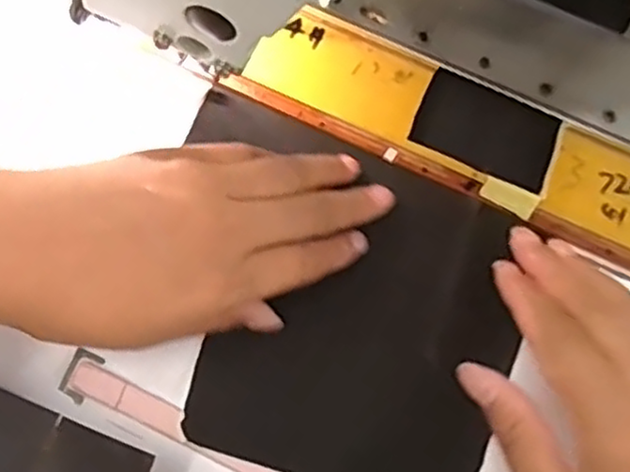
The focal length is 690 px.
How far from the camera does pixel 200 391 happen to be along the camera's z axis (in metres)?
0.291

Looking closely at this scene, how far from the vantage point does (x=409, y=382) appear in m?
0.307

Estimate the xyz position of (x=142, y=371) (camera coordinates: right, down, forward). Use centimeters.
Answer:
(-7.4, 5.8, 29.1)

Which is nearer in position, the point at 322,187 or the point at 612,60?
the point at 322,187

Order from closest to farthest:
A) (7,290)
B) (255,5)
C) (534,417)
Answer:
(255,5)
(7,290)
(534,417)

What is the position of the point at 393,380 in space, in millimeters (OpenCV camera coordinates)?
(31, 60, 306)

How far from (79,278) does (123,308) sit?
2.0 cm

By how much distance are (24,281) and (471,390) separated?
18.1cm

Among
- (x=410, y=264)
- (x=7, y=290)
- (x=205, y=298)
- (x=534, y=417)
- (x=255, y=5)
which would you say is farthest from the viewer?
(x=410, y=264)

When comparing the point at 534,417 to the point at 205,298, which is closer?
the point at 205,298

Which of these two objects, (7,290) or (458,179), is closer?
(7,290)

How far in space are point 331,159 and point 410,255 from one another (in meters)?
0.054

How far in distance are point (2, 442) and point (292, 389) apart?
119mm

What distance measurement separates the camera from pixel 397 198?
326 mm

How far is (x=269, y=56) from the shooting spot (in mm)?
329

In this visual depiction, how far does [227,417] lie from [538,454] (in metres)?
0.117

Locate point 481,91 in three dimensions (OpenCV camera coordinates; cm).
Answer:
(7.6, -6.9, 34.8)

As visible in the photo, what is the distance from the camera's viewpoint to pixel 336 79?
33.5cm

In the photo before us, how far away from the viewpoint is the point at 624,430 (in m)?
0.262

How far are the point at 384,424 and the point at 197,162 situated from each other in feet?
0.443

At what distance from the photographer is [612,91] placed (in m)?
0.353

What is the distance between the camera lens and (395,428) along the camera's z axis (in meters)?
0.305

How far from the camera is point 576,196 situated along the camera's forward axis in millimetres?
343
